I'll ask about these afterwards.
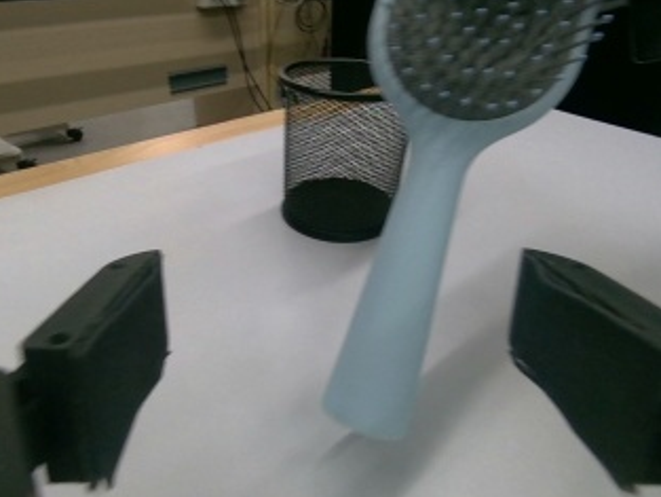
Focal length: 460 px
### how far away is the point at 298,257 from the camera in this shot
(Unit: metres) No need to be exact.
around 0.29 meters

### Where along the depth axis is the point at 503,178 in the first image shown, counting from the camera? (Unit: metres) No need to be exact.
around 0.40 meters

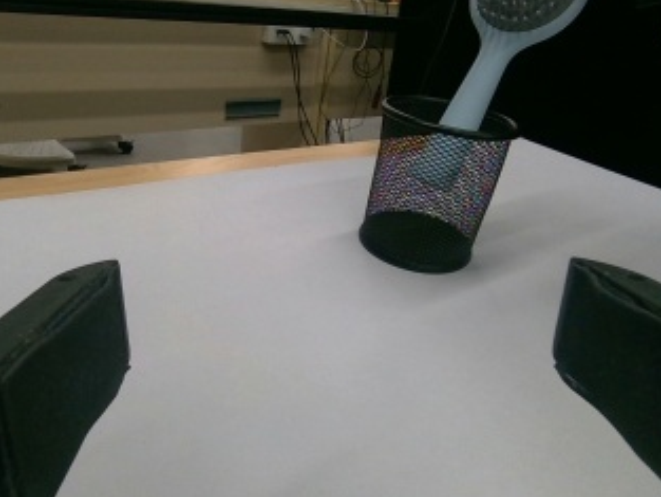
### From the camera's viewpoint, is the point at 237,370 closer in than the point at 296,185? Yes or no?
yes

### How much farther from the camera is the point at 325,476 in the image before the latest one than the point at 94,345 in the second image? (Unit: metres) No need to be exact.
0.10 meters

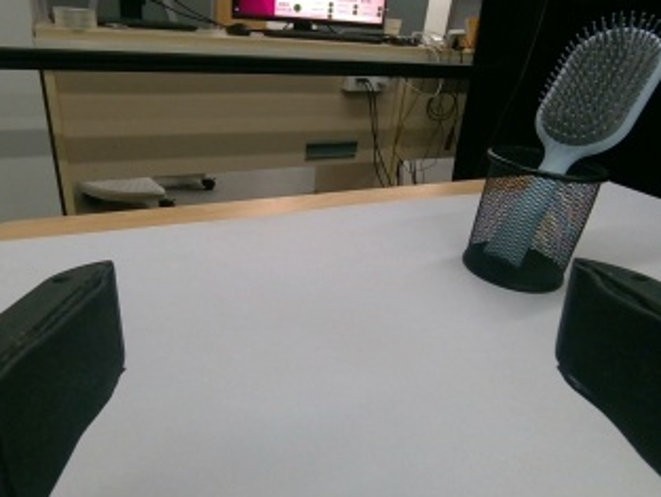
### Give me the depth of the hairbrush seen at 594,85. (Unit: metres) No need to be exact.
around 0.39 meters

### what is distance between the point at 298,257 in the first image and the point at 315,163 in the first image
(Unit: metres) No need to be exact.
around 0.06 meters

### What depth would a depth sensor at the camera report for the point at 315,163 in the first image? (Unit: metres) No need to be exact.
around 0.29 meters

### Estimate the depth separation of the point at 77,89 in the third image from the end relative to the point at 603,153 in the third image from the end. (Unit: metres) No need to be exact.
around 0.79 meters

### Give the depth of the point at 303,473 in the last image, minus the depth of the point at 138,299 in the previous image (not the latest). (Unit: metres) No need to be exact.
-0.04 meters

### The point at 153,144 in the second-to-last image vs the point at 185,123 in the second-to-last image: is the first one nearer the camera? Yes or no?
no

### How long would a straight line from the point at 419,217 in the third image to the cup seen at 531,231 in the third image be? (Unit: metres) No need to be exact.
around 0.16 meters

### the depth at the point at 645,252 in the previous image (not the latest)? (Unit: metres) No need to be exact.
around 0.39 meters

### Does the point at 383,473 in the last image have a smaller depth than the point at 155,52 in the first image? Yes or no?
yes

